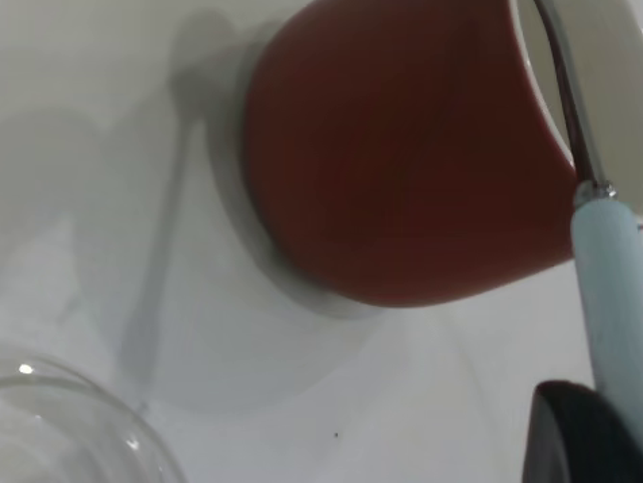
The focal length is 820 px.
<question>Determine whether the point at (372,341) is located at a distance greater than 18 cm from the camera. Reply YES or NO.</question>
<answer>YES</answer>
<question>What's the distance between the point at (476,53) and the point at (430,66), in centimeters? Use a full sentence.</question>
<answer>Taking depth into account, the point at (476,53) and the point at (430,66) are 1.1 cm apart.</answer>
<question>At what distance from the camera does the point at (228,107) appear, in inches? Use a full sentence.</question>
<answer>The point at (228,107) sits 9.1 in from the camera.</answer>
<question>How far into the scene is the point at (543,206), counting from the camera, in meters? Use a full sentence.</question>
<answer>Looking through the camera, the point at (543,206) is about 0.180 m away.</answer>
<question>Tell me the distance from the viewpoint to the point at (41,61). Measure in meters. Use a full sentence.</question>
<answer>The range from the camera to the point at (41,61) is 0.190 m.</answer>
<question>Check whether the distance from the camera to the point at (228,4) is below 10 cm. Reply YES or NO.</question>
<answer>NO</answer>
